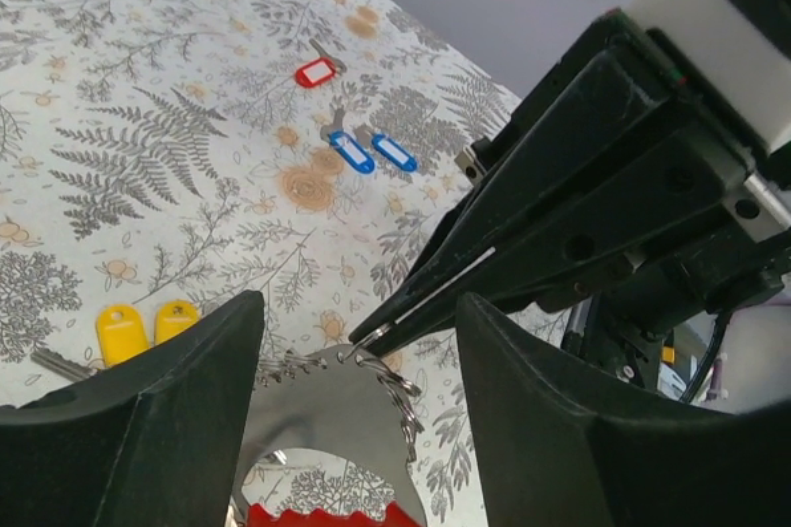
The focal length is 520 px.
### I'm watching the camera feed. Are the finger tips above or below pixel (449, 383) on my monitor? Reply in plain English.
The finger tips appear above pixel (449, 383) in the picture.

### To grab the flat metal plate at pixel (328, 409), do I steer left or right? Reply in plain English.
Left, I think.

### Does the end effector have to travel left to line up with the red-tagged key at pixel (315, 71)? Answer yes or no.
yes

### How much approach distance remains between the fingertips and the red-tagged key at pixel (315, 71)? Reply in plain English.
It's 13.8 inches.

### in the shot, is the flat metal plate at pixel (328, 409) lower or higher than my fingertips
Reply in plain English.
In the shot, the flat metal plate at pixel (328, 409) appears lower than the fingertips.

